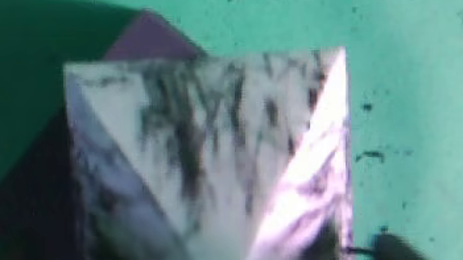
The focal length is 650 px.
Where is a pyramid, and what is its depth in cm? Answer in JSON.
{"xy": [211, 189], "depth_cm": 12.1}
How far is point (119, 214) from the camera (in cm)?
12.4
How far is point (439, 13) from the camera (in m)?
0.208
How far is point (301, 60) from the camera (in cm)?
12.6
